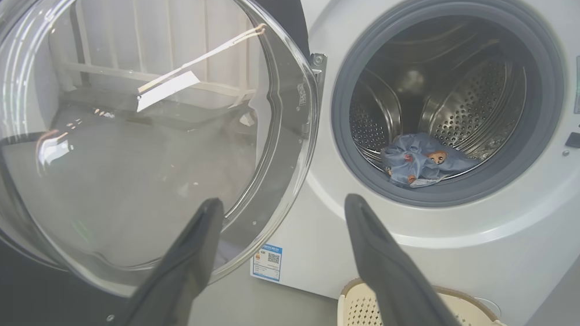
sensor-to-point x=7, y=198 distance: 170mm
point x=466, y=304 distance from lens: 520mm
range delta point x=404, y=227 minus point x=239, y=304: -92mm
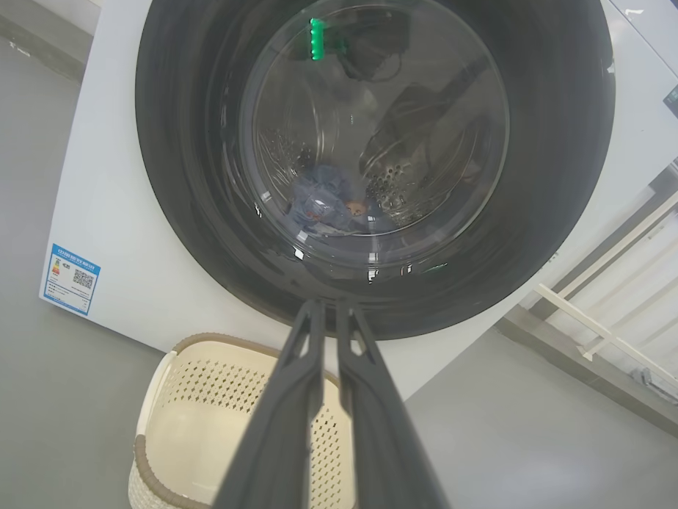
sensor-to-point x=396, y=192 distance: 453mm
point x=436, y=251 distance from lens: 452mm
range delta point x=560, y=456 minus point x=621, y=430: -321mm
